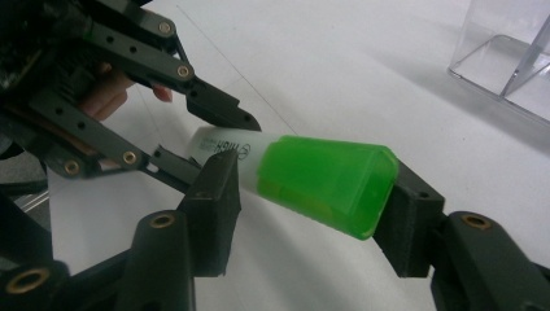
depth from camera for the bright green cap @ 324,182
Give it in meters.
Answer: 0.081
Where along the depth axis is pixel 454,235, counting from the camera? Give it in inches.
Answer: 2.5
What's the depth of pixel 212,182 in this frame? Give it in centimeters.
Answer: 7.7
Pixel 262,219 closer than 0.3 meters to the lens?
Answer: yes
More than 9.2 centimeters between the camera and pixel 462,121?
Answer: yes
